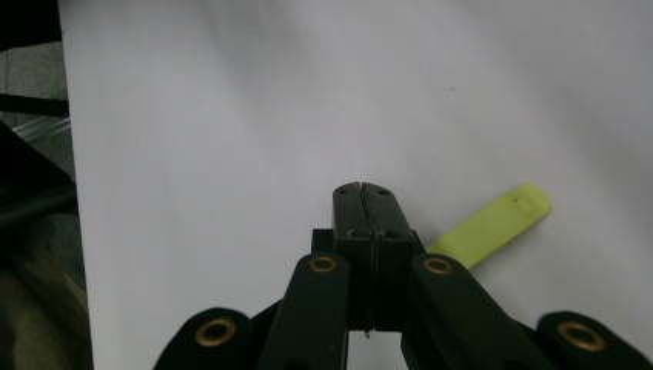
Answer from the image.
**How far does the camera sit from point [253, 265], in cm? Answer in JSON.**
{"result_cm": 12.8}

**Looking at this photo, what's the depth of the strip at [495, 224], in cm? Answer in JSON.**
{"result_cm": 10.7}

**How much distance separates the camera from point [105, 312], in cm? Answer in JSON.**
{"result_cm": 13.1}

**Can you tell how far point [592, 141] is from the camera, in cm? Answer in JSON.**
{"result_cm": 12.3}

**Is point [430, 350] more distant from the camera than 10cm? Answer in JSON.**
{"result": false}

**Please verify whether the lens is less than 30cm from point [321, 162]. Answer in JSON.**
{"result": true}

